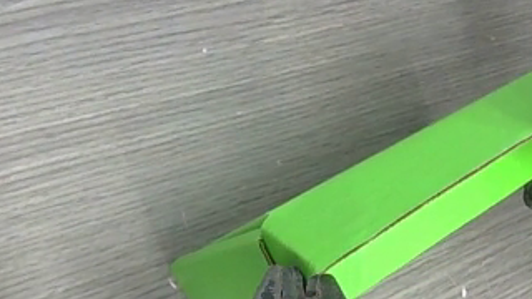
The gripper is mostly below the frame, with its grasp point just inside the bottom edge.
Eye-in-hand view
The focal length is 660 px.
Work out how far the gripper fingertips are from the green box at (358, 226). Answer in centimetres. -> Around 1.9 cm, I'd say.
